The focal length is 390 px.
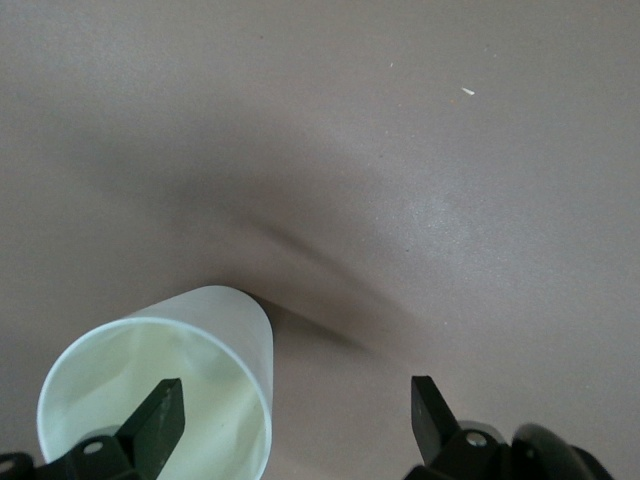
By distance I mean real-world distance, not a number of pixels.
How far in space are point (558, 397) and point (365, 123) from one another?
17.1 centimetres

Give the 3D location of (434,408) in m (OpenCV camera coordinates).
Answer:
(0.035, 0.053, 0.122)

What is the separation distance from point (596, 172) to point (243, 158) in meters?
0.172

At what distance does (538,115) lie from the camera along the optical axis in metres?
0.184

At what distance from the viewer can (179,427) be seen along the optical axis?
143mm

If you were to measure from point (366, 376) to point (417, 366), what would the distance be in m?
0.027

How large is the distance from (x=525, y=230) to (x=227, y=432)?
0.551 ft

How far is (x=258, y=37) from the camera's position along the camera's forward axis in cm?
18.6

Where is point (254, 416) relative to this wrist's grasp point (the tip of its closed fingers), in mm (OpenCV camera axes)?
(-18, 15, 1)

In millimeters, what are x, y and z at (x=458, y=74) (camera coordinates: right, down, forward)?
(65, -80, 184)

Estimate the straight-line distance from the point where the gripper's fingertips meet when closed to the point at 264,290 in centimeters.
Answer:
5.3

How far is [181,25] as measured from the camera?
0.187 meters

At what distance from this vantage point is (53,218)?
20.1cm

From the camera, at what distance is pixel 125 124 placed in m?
0.194

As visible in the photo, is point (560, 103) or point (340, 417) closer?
point (560, 103)

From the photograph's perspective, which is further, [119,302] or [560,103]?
[119,302]

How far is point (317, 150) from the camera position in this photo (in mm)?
191

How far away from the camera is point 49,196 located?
200 millimetres

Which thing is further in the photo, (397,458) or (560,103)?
(397,458)

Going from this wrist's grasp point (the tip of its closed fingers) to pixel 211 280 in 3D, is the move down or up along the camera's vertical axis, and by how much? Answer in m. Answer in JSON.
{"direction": "up", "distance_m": 0.040}

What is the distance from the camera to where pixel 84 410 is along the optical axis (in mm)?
141

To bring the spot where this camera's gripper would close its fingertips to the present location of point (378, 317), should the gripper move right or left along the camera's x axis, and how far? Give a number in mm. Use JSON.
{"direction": "right", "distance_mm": 39}

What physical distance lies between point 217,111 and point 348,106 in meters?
0.065

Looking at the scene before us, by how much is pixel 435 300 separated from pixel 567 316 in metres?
0.067

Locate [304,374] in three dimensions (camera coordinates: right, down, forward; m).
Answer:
(-0.009, 0.070, 0.203)
